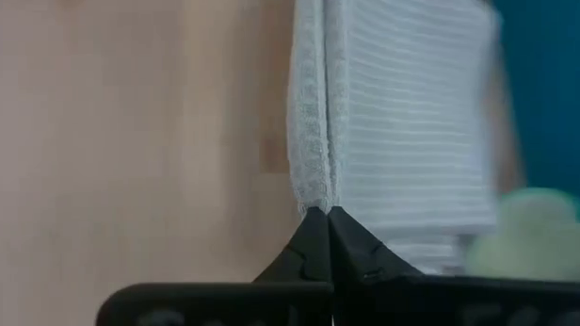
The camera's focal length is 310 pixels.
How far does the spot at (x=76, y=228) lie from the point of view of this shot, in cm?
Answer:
I'd say 12.9 centimetres.
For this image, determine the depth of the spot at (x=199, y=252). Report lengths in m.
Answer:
I'd estimate 0.145 metres.
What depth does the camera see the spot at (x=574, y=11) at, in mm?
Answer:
Somewhere near 213 millimetres.
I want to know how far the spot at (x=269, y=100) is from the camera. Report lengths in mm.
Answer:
It's roughly 169 millimetres from the lens.
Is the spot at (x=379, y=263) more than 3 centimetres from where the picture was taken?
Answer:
Yep
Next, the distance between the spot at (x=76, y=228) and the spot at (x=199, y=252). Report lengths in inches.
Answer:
Straight line: 2.1 inches.
